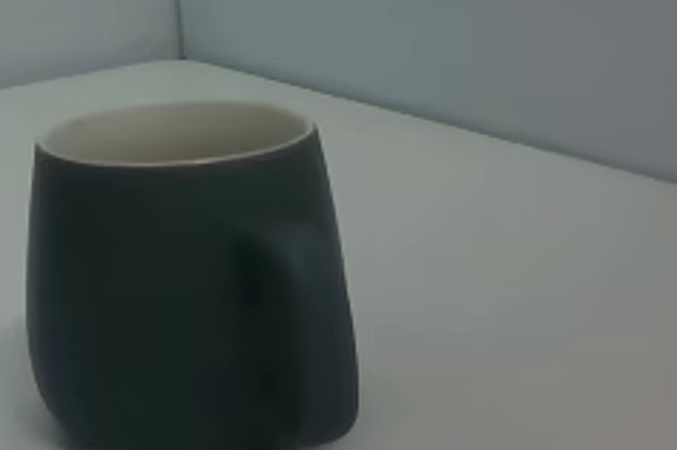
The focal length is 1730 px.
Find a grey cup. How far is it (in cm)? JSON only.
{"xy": [185, 282], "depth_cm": 46.7}
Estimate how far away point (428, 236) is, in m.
0.677
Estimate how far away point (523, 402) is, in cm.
51.6
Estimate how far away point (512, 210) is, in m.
0.704
